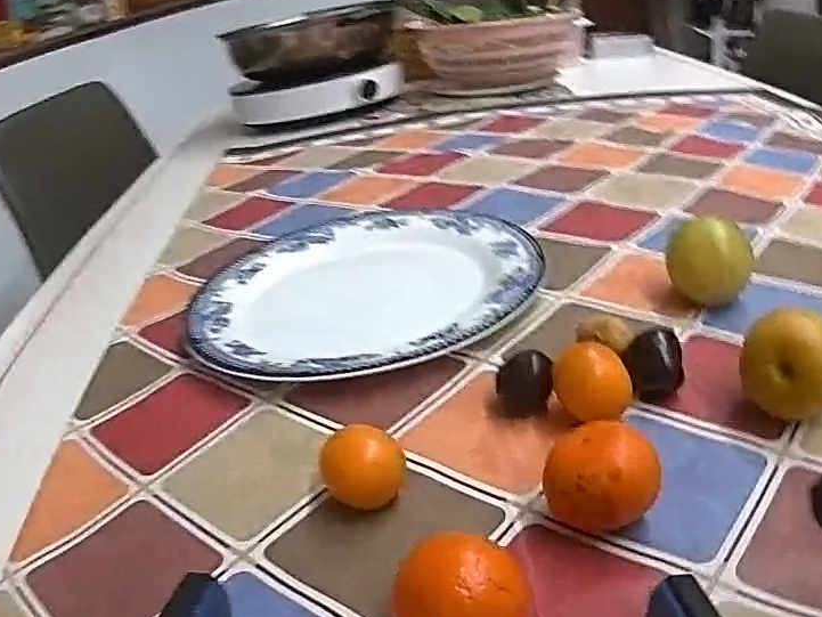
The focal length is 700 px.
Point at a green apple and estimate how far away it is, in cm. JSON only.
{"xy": [708, 261], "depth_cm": 33.8}
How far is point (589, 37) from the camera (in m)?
1.11
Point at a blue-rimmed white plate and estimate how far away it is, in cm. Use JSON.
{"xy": [217, 335], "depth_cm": 38.5}
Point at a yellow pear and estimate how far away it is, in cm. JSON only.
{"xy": [791, 360], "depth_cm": 25.4}
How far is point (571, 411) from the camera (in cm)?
28.5
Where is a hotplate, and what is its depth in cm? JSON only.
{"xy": [317, 97], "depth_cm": 84.0}
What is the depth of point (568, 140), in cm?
66.1
